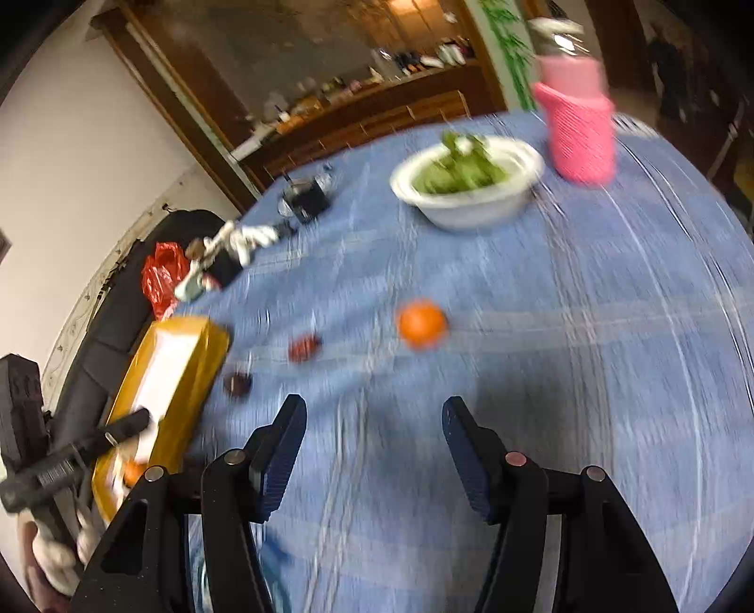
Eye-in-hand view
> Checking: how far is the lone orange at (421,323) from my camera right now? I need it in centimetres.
Approximately 19.0cm
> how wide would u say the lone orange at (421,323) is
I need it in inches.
Approximately 1.4in
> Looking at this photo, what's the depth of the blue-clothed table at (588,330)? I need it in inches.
Approximately 6.1in
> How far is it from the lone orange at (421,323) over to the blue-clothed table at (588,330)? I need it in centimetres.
Approximately 11.8cm
